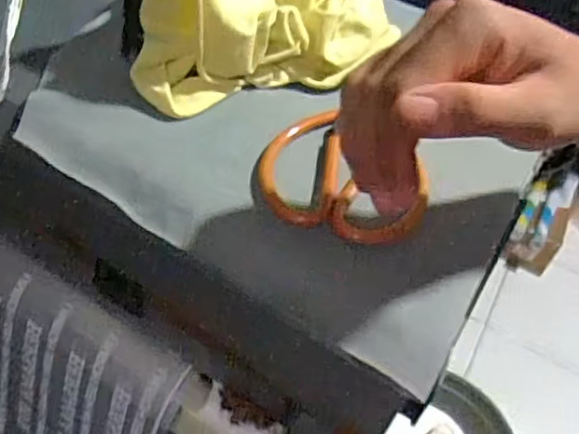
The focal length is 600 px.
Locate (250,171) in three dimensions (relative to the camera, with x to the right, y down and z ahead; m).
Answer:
(-0.028, -0.031, 0.398)

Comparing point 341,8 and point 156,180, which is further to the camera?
point 341,8

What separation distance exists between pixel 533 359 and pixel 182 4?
1.773m

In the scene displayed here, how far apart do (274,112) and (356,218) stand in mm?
114

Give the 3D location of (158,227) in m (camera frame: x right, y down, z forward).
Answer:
(-0.082, 0.006, 0.369)

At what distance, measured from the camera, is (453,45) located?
25.5 centimetres

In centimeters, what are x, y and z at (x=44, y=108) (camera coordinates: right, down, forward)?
(-17.3, -7.7, 40.3)

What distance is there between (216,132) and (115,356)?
0.192 metres

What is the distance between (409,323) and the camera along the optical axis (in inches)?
13.68

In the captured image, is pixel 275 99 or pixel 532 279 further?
pixel 532 279

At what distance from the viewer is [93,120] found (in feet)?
1.319

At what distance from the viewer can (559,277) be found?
1990mm

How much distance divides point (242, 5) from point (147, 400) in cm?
29.8

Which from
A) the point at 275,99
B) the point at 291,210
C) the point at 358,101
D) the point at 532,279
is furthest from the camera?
the point at 532,279

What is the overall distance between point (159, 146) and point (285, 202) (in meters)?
0.096

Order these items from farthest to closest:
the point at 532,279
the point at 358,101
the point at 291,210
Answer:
the point at 532,279
the point at 291,210
the point at 358,101

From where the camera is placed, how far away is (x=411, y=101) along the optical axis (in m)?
0.245

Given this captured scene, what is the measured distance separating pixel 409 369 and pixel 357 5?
0.274m

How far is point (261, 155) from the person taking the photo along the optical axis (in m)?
0.404

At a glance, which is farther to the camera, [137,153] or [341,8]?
[341,8]

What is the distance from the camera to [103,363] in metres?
0.465

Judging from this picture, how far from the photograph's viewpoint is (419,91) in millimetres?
245

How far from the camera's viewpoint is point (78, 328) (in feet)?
1.555
